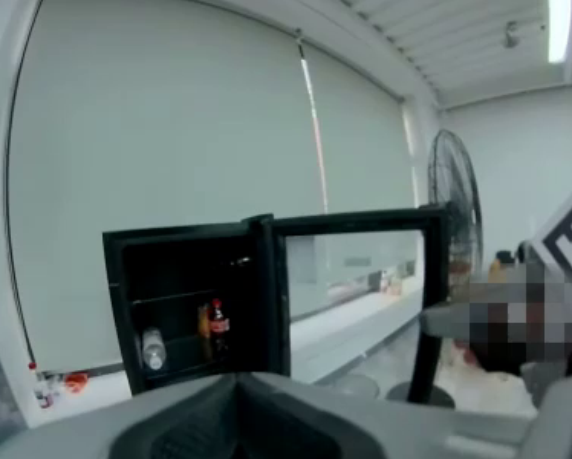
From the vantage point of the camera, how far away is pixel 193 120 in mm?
1124

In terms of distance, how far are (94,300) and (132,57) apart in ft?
4.186

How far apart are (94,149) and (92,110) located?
0.201 metres

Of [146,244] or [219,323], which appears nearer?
[146,244]

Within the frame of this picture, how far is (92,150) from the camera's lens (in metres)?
0.801

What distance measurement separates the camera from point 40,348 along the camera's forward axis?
57.2 cm

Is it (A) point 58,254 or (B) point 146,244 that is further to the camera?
(A) point 58,254

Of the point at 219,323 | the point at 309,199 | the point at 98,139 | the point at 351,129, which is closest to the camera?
the point at 219,323

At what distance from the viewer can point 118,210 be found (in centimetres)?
87.1

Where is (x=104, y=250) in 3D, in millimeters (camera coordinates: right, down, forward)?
(-376, 35, 387)

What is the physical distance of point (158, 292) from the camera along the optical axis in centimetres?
55.9

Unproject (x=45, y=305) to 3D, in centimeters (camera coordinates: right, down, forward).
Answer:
(-102.9, 30.8, 62.0)

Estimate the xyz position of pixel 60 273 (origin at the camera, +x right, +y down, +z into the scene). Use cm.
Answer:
(-96.1, 16.5, 68.2)

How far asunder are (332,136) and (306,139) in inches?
12.33

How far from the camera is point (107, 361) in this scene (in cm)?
77.0

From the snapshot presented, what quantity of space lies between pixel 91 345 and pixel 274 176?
138.2 centimetres

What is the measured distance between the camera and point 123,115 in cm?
89.2

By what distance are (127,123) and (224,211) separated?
0.671 meters

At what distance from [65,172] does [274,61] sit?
1.527 m

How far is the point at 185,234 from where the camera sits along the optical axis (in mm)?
503

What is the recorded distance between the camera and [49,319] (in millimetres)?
625

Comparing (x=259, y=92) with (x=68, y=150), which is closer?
(x=68, y=150)

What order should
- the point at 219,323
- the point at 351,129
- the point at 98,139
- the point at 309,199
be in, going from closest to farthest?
the point at 219,323 < the point at 98,139 < the point at 309,199 < the point at 351,129
